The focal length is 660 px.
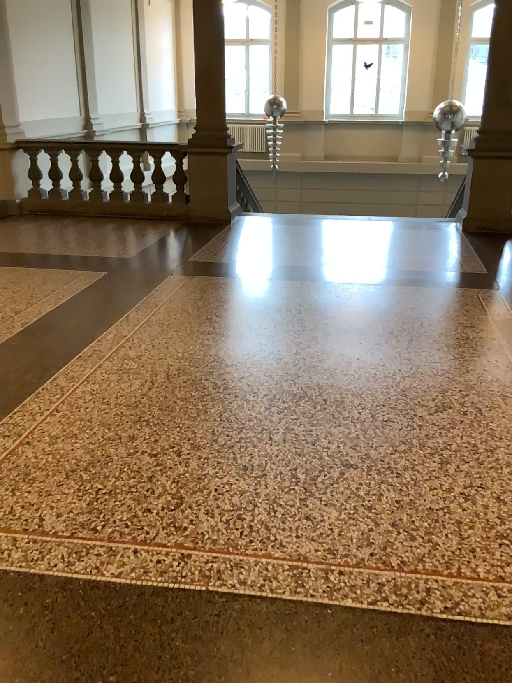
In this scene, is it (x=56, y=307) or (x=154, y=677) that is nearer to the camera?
(x=154, y=677)

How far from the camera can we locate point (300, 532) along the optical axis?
235 centimetres

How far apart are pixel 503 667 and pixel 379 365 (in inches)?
84.8

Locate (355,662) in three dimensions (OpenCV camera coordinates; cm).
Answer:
(27, 88, 180)

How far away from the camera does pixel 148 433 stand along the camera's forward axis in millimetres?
3030

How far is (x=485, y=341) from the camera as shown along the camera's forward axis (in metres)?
4.17

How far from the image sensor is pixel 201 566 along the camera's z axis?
2172 mm

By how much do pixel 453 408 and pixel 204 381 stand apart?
1319 millimetres

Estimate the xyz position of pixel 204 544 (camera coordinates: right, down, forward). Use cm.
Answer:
(-18, 70, 228)

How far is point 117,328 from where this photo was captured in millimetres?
4342

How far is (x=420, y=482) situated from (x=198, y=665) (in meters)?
1.22

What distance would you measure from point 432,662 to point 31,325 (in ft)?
11.3

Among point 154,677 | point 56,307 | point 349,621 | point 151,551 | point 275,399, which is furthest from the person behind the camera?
point 56,307

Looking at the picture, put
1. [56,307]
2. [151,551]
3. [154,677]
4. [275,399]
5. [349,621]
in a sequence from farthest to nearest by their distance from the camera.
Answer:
[56,307] > [275,399] > [151,551] > [349,621] > [154,677]

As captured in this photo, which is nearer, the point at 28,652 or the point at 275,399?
the point at 28,652

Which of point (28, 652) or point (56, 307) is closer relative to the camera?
point (28, 652)

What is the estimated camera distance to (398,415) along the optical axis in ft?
10.5

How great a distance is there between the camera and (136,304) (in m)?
4.83

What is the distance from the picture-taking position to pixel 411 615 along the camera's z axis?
1.97 meters

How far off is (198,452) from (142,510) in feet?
1.54

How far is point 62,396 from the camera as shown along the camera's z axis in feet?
11.2

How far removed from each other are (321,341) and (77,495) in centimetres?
204

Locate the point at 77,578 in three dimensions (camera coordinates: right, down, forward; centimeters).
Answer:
(-57, 76, 212)
